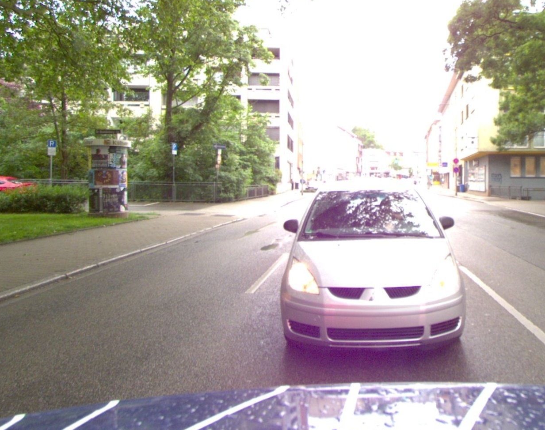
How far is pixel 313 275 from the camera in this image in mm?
3572

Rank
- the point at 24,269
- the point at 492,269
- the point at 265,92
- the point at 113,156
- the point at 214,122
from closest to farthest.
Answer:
1. the point at 492,269
2. the point at 24,269
3. the point at 113,156
4. the point at 214,122
5. the point at 265,92

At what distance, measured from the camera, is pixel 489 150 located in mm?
30026

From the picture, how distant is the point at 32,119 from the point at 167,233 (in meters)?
17.7

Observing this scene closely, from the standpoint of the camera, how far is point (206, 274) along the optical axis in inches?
308

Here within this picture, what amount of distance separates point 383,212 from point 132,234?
9.60 meters

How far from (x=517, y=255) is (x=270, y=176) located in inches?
1301

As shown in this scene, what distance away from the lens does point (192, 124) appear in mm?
26605

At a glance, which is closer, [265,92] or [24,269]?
[24,269]

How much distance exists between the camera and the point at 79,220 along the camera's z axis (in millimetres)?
15165

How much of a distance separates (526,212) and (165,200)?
20.9 m

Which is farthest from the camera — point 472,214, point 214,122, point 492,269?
point 214,122

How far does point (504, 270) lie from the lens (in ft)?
21.5

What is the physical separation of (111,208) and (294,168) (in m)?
48.8

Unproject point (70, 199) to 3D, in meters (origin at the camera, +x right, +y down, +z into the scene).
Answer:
(-7.94, -0.74, 18.68)

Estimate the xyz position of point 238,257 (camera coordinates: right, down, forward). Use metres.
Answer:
(-0.62, 0.90, 9.23)

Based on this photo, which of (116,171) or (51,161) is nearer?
(116,171)

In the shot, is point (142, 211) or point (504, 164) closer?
point (142, 211)

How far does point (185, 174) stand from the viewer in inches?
1125

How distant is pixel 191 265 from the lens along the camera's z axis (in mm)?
8696

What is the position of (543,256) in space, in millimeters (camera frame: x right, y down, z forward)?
(5807, 918, 7690)

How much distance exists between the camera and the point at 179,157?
26337 mm

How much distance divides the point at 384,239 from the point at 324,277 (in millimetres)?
1097
